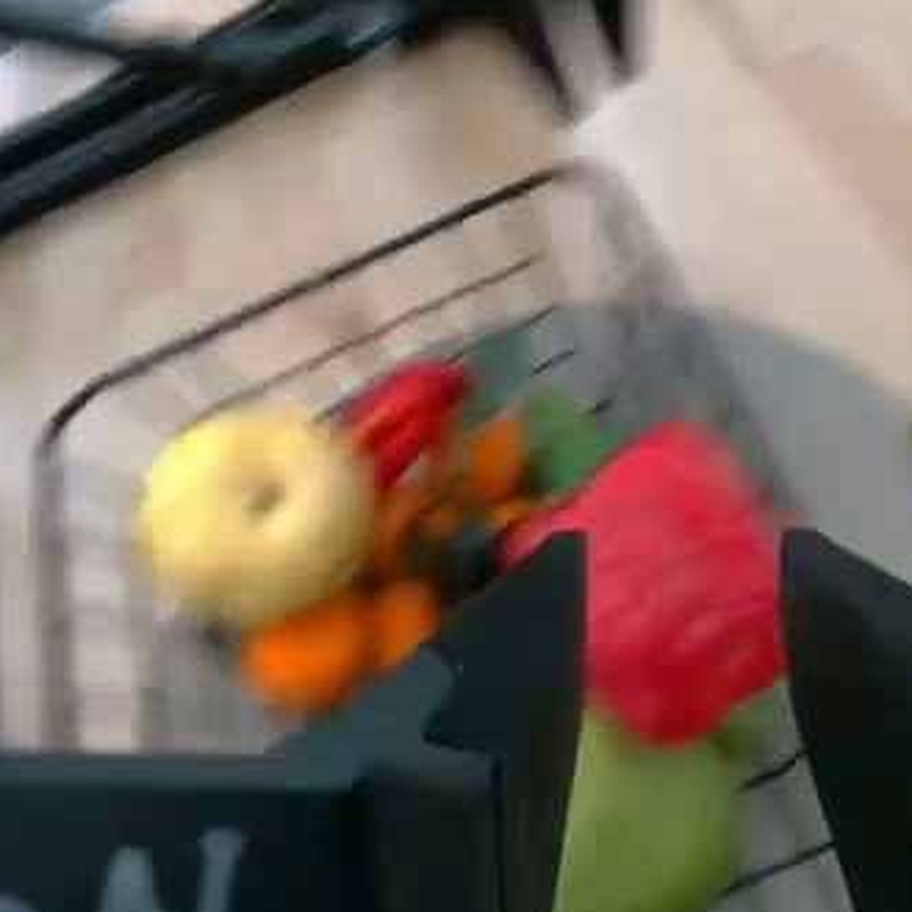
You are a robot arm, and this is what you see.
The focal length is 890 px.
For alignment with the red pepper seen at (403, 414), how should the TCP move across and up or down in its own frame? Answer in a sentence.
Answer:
To line the gripper up with the red pepper seen at (403, 414) in its own frame, it should move 8.0 centimeters to the left and 5.9 centimeters down.
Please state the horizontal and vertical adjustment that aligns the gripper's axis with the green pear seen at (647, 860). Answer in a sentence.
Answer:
The sideways and vertical offset from the gripper's axis to the green pear seen at (647, 860) is 0.9 centimeters to the right and 15.7 centimeters down.
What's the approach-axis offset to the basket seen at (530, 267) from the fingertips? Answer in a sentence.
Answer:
Along where the gripper points, the separation between its tips and the basket seen at (530, 267) is 37.5 centimeters.
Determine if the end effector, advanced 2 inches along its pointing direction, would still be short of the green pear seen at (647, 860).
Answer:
yes
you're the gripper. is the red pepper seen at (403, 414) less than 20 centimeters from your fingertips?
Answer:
no
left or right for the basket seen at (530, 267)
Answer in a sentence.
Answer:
With respect to the fingers, the basket seen at (530, 267) is located on the left.
